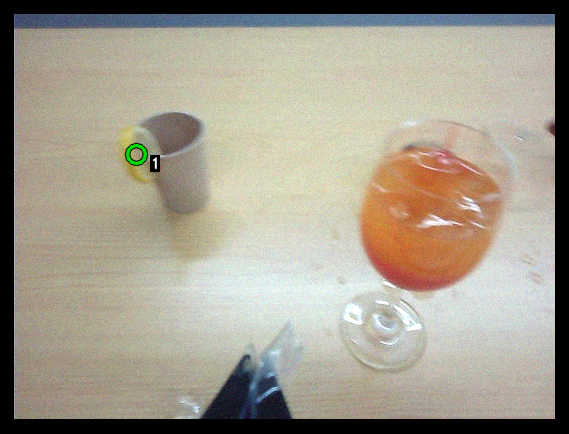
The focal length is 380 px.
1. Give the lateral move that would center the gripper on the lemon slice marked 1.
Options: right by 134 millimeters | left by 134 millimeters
left by 134 millimeters
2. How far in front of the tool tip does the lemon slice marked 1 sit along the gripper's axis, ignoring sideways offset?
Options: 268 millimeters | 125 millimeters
268 millimeters
